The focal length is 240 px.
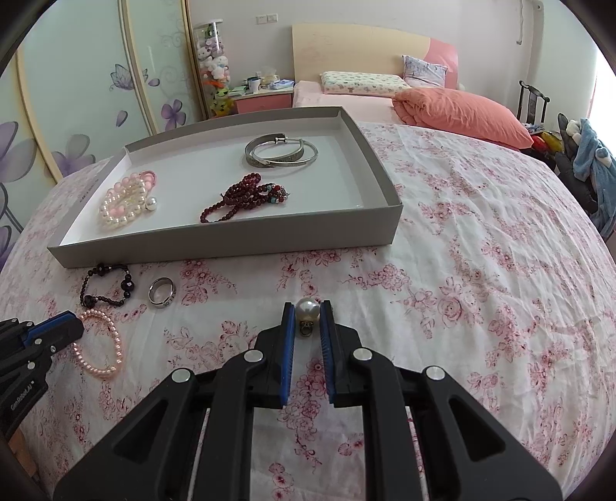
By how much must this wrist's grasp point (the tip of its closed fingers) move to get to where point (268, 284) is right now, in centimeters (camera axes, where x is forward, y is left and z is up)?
(1.2, 2.5, 1.6)

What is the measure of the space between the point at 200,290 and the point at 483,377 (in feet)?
0.596

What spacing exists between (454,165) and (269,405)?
28.5 centimetres

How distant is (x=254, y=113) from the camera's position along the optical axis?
0.262 meters

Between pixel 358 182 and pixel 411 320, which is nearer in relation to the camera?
pixel 411 320

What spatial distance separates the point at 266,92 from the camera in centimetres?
149.3

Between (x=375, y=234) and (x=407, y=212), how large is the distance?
0.175 ft

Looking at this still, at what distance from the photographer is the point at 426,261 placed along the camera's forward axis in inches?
5.78

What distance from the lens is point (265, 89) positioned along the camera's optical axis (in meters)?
1.529

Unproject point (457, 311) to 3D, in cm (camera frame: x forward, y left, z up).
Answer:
(12.2, -9.3, -3.8)

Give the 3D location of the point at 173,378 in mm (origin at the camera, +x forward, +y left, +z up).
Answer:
(59, 43, -41)

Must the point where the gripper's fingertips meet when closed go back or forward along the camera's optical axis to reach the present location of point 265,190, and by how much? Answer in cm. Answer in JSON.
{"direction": "forward", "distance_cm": 5.6}

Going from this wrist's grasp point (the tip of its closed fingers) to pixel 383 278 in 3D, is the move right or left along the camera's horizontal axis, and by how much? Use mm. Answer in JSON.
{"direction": "right", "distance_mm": 46}

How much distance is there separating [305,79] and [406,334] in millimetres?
2105

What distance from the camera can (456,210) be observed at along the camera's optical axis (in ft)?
0.590

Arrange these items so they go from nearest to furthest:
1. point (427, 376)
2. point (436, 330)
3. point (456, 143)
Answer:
1. point (427, 376)
2. point (436, 330)
3. point (456, 143)

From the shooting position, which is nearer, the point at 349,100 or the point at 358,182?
the point at 358,182

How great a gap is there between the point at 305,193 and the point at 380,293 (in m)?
0.104

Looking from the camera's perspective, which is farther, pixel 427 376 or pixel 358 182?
pixel 358 182

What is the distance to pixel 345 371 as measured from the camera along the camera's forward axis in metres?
0.071

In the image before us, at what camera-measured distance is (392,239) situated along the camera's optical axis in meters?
0.152

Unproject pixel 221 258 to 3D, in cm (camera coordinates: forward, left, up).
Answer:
(15.5, 5.9, -0.6)

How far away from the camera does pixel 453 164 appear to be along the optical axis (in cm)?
22.6

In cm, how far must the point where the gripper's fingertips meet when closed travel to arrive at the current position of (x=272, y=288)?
2.8

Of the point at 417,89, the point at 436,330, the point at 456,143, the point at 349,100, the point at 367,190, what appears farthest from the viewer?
the point at 349,100

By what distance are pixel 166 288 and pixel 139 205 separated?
0.355ft

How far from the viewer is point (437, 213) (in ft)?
0.580
